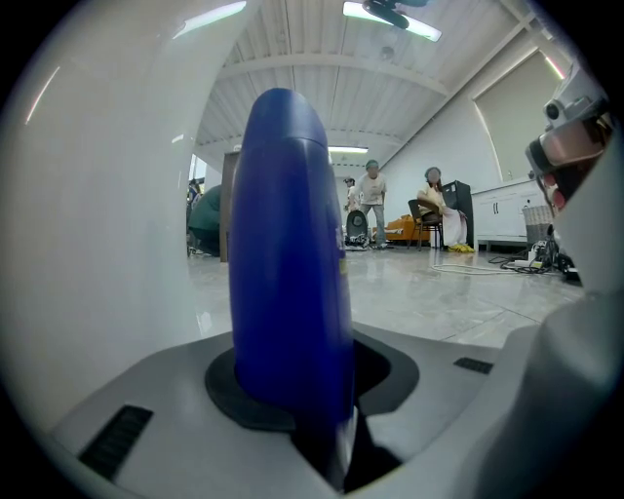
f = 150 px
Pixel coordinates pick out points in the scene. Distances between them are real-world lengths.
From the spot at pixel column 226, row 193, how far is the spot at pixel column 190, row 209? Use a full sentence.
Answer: The spot at pixel column 226, row 193 and the spot at pixel column 190, row 209 sit about 2.833 m from each other.
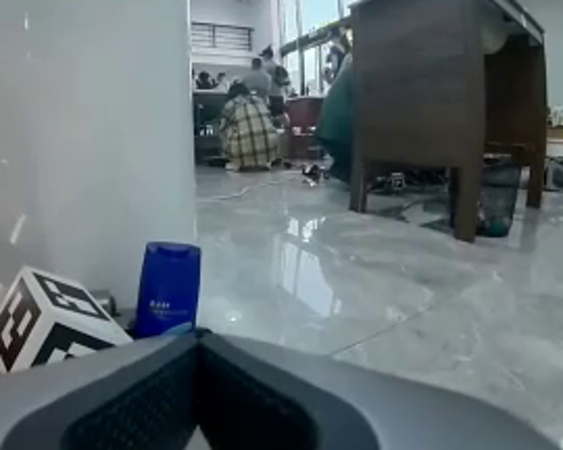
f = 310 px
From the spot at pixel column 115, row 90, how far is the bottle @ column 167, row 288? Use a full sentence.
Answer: The spot at pixel column 115, row 90 and the bottle @ column 167, row 288 sit about 0.218 m from each other.
